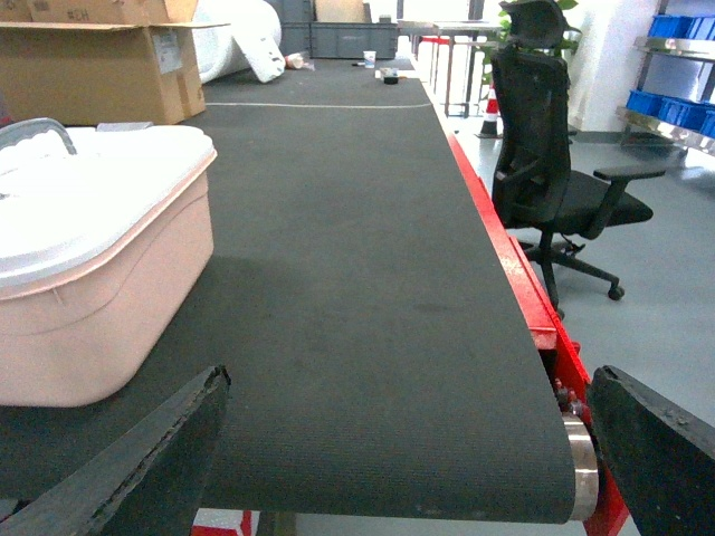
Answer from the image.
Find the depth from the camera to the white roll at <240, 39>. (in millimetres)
1809

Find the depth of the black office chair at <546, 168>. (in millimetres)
1604

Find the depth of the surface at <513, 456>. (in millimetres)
351

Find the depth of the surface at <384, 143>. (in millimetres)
1089

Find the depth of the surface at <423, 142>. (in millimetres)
1090

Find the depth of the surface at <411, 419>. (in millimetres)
370

